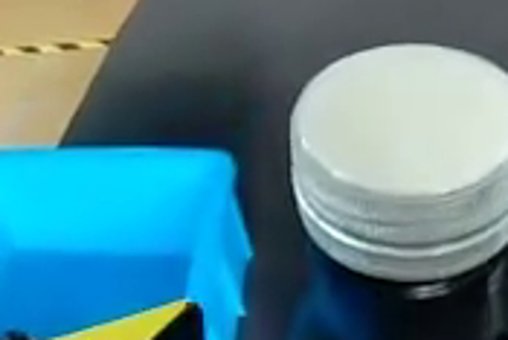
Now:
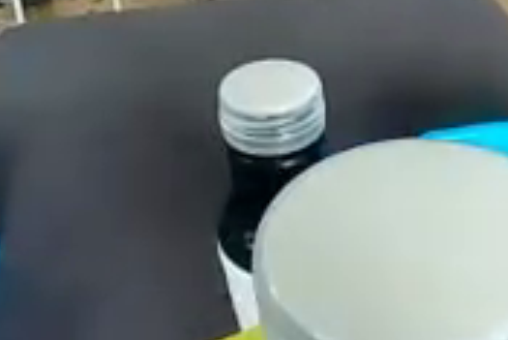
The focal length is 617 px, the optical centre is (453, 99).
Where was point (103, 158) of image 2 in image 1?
hidden
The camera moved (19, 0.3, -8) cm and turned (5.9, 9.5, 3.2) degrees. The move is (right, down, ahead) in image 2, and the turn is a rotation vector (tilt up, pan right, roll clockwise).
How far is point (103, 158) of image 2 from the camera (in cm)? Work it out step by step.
Same point in image 1: hidden, so can't triangulate
Depth by eye ≈ 47.2 cm
